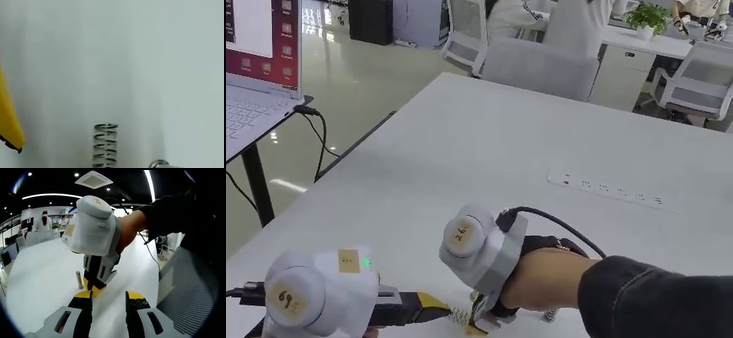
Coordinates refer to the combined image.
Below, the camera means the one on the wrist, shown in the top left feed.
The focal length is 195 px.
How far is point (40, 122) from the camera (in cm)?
13.4
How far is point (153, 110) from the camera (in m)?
0.138
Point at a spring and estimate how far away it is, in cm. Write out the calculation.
Pixel: (105, 151)
Edge pixels: (92, 162), (117, 163)
Apparent size = √((117 − 92)² + (163 − 162)²) = 25 px
Real size ≈ 1.7 cm
Distance = focal length × real size / apparent size = 195 × 1.7 / 25 = 13.3 cm
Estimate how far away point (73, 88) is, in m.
0.141
